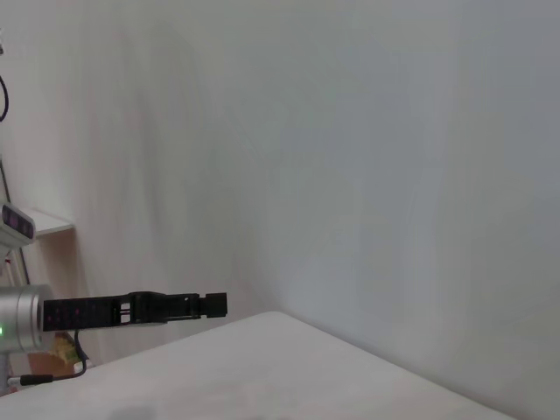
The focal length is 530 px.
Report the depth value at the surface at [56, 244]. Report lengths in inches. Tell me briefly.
The range from the camera to the surface at [56, 244] is 68.7in.

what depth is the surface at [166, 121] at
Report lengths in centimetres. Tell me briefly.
The z-distance from the camera to the surface at [166, 121] is 98.5cm.

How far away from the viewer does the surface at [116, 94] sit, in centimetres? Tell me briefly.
Along the camera's viewing axis, the surface at [116, 94] is 113.9cm out.

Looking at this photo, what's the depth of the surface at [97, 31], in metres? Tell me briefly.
Along the camera's viewing axis, the surface at [97, 31] is 1.149m out.

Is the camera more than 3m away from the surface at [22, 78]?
no

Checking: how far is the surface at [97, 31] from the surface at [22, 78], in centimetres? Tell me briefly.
The direct distance between the surface at [97, 31] and the surface at [22, 78] works out to 70.6cm.

